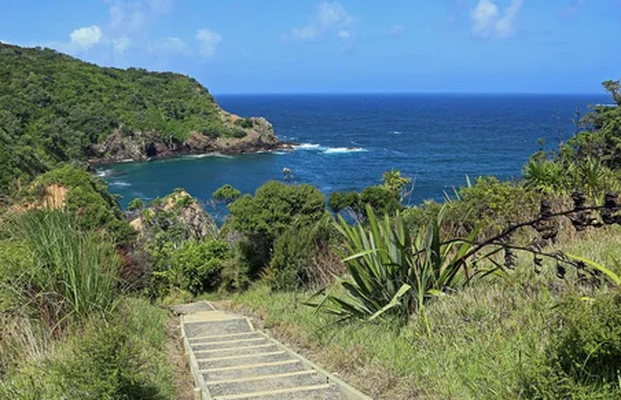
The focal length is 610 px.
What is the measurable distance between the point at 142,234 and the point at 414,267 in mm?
29675

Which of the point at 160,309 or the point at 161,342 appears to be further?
the point at 160,309

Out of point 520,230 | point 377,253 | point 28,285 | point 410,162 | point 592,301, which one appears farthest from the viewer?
point 410,162

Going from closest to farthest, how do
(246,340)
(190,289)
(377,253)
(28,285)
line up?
(28,285) → (377,253) → (246,340) → (190,289)

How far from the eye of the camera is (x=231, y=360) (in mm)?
5989

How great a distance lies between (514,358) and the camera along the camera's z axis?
3906mm

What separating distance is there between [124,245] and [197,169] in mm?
54279

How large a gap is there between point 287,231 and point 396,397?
10993mm

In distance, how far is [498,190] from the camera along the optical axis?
17.2 m

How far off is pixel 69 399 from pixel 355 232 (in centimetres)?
353

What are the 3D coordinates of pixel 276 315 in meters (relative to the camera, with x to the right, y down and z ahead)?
(-0.48, 1.62, 8.61)

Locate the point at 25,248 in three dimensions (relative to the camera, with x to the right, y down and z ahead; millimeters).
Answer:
(-2351, 399, 4900)

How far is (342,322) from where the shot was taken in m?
6.47

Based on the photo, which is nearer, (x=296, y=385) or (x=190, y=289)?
(x=296, y=385)

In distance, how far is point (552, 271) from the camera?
210 inches

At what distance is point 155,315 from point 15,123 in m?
62.6

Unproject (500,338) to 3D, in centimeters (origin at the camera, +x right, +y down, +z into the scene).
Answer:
(130, 95, 431)

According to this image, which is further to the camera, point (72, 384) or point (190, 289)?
point (190, 289)

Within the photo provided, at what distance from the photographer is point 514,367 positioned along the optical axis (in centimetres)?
376

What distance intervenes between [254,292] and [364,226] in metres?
7.40

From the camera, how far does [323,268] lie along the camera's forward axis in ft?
32.7

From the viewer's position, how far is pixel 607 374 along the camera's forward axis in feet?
10.7

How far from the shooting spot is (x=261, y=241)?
63.9ft
